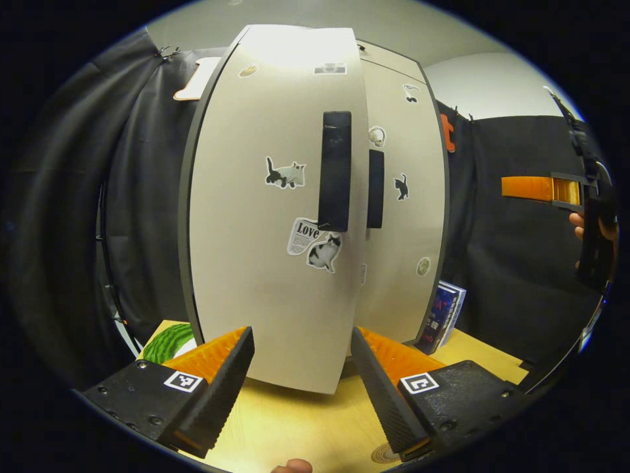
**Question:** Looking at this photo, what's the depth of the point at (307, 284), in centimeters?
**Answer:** Approximately 22.1 centimeters.

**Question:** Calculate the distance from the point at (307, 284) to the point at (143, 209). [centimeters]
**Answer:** Approximately 60.9 centimeters.

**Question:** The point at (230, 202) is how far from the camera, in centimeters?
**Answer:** Roughly 23.1 centimeters from the viewpoint.

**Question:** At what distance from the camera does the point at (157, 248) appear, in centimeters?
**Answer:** Roughly 53.1 centimeters from the viewpoint.

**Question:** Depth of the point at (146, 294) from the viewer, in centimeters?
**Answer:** Roughly 52.4 centimeters from the viewpoint.

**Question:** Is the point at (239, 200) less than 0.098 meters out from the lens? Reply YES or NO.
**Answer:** NO.

